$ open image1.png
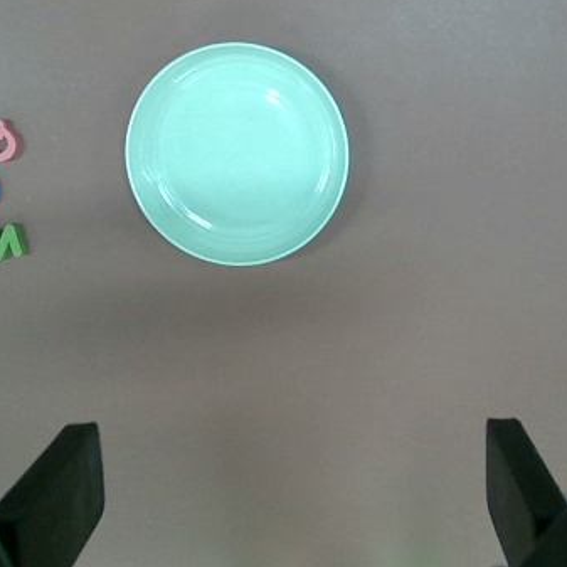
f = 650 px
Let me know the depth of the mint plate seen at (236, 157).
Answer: Measured from the camera, the mint plate seen at (236, 157) is 59.9 cm away.
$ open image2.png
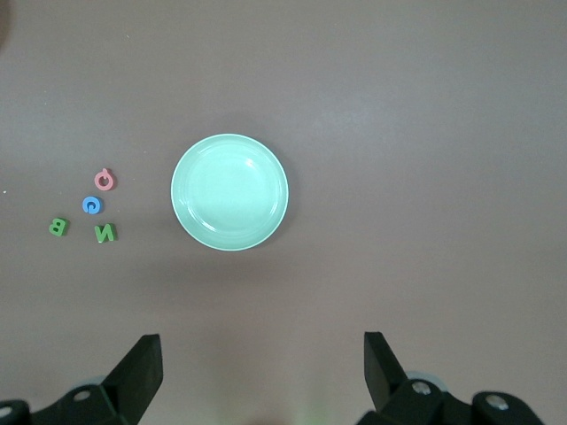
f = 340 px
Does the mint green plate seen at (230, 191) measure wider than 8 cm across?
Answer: yes
